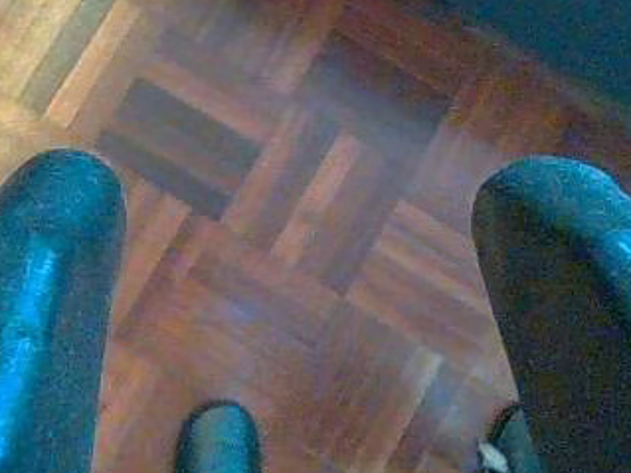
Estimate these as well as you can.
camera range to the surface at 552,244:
8.7 centimeters
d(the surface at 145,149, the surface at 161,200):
4.6 centimeters
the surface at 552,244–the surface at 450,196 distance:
63.2 centimeters
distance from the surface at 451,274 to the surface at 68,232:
64.9 centimeters
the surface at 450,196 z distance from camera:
71.0 centimeters
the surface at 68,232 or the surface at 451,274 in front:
the surface at 68,232
